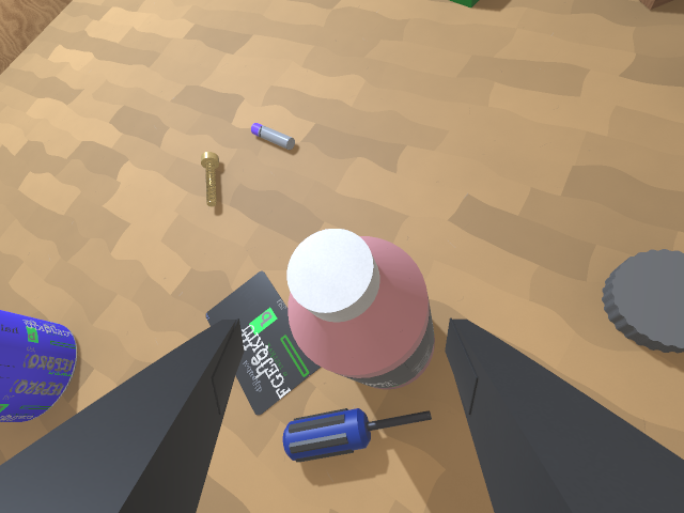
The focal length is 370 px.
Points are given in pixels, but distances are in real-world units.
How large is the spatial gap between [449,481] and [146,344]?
225 mm

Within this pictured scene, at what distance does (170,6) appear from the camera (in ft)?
1.513

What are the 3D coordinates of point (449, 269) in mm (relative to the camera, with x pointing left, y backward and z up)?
(-70, -238, -9)

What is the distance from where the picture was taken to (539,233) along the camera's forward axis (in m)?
0.232

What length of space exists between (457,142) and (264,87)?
19.7 cm

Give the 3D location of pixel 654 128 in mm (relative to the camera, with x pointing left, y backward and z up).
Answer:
(-204, -239, 83)

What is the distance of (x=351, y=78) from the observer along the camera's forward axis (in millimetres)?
329

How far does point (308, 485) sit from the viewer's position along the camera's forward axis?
0.210 m

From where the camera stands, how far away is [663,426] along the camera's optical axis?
180 mm

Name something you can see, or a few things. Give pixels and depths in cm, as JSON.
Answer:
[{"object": "battery", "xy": [273, 136], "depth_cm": 31.2}, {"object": "cap", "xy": [649, 299], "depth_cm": 19.0}, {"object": "screwdriver", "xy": [337, 433], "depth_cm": 19.7}, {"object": "card", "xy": [264, 343], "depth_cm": 25.0}, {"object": "bolt", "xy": [211, 167], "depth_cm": 31.7}, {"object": "bottle", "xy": [360, 308], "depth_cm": 12.2}]

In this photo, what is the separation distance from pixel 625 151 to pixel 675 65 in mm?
79

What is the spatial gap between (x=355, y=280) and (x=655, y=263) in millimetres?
180

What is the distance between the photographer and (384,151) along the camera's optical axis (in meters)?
0.288

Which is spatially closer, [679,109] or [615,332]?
[615,332]

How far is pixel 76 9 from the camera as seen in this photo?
1.731 feet

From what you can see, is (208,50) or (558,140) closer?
(558,140)

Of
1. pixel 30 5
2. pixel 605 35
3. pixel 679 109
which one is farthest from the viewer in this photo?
pixel 30 5

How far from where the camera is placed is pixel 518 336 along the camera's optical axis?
21.2cm
